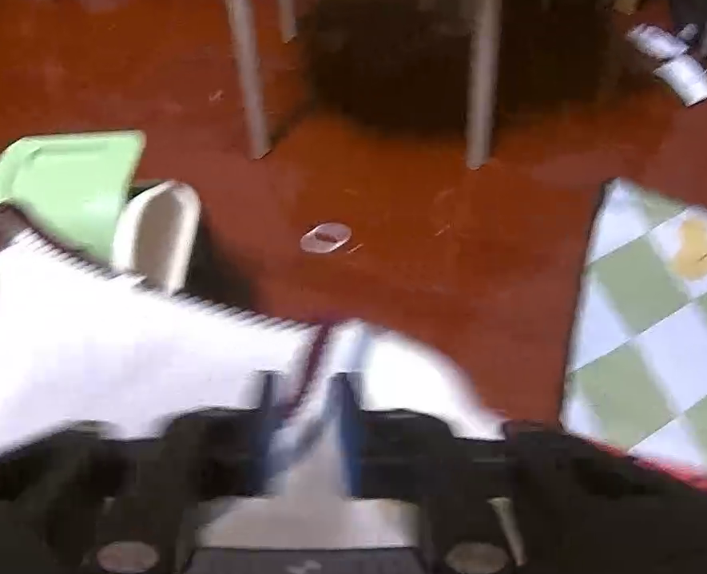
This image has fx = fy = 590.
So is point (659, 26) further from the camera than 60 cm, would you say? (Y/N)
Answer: Y
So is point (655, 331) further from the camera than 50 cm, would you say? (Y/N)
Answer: Y
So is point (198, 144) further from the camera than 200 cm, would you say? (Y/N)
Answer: N
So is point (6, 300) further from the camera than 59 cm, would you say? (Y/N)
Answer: N
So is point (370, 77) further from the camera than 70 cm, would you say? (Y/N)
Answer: Y
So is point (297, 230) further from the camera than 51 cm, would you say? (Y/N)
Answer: Y
